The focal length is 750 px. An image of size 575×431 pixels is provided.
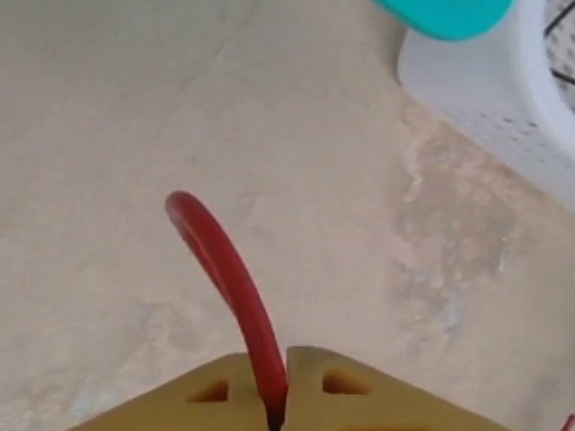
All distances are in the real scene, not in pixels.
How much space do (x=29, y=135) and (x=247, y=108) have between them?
8.7 cm

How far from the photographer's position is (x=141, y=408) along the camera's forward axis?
0.079 m

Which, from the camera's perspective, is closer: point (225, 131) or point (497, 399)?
point (225, 131)

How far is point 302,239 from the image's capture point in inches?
12.33

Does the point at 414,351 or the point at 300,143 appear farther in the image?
the point at 414,351

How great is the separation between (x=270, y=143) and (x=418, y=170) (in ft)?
0.273

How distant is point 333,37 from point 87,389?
0.172m

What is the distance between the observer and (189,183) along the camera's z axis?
28.3 cm

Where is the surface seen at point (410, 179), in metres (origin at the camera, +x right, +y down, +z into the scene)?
(0.056, -0.017, 0.348)

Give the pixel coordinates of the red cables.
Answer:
[227,272]

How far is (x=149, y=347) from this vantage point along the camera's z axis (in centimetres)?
27.5

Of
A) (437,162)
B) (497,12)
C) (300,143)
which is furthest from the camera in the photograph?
(437,162)

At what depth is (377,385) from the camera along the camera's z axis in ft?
0.276

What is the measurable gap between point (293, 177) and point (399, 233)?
63 mm

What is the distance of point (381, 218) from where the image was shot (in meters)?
0.338

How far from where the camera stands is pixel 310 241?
31.6 cm

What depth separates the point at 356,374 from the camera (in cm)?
8.6

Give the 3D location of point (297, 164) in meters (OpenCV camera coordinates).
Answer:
(0.004, -0.021, 0.311)
